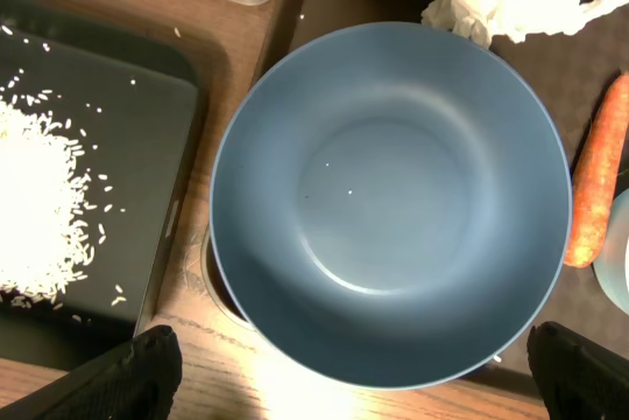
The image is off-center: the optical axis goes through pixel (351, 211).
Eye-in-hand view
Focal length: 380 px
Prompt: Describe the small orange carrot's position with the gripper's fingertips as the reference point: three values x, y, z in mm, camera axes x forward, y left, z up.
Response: 148, -158, 54

